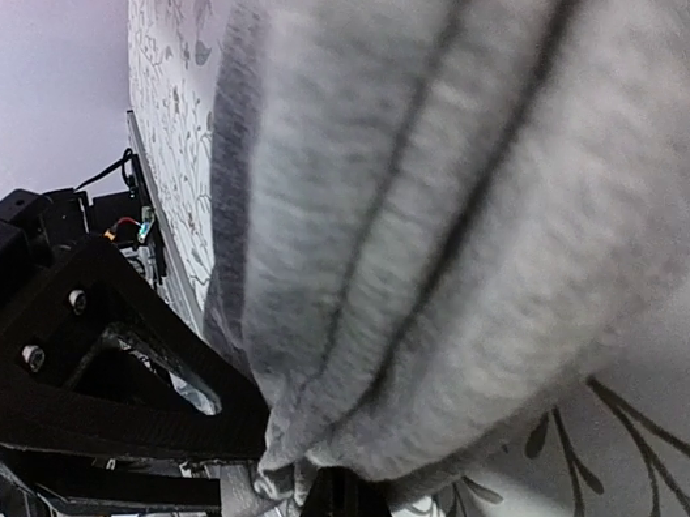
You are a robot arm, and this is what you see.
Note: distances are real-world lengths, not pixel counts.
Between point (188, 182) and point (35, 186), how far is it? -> Approx. 56.8 centimetres.
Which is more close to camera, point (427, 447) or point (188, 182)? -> Point (427, 447).
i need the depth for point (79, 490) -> Approx. 11.2 centimetres.
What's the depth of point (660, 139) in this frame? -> Approx. 3.9 centimetres.
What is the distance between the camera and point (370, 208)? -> Approx. 8.0 centimetres.
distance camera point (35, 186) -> Approx. 61.8 centimetres.
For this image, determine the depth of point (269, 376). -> Approx. 10.5 centimetres.
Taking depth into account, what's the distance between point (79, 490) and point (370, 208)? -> Approx. 12.7 centimetres.
